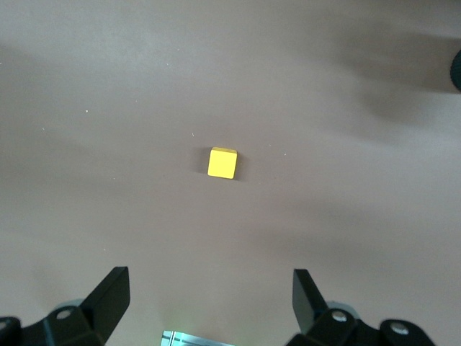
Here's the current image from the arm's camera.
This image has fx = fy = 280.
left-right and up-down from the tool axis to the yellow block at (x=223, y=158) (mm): 2 left and 46 up
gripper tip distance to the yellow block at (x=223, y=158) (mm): 372
